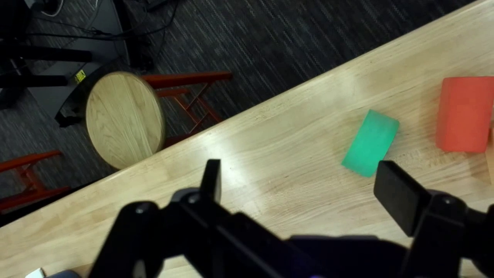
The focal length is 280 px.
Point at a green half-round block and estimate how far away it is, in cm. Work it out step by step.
Location: (370, 143)
Opposite edges: (356, 172), (385, 115)
Apparent span = √((385 − 356)² + (172 − 115)²) = 64 px
Real span ≈ 7.6 cm
Depth = focal length × real span ÷ apparent span = 280 × 7.6 ÷ 64 = 33.2 cm
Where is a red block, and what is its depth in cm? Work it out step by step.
Location: (464, 114)
Opposite edges: (464, 77), (464, 152)
Apparent span = 152 − 77 = 75 px
Real span ≈ 7.6 cm
Depth = focal length × real span ÷ apparent span = 280 × 7.6 ÷ 75 = 28.4 cm
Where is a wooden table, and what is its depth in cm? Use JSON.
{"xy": [270, 127], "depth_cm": 40.4}
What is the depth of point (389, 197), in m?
0.145
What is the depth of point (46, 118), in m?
2.042
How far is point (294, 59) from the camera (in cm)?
133.3
